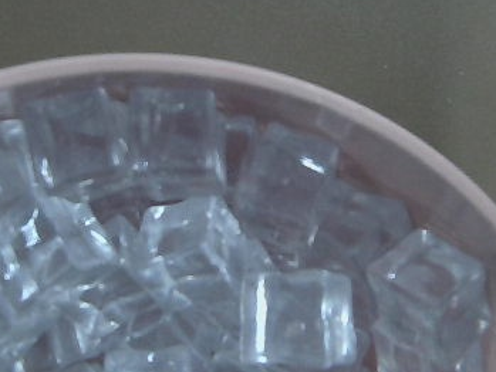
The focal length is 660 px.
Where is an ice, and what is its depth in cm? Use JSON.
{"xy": [297, 314], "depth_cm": 16.8}
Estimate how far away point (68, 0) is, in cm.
21.9
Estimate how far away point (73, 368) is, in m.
0.165
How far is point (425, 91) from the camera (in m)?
0.236
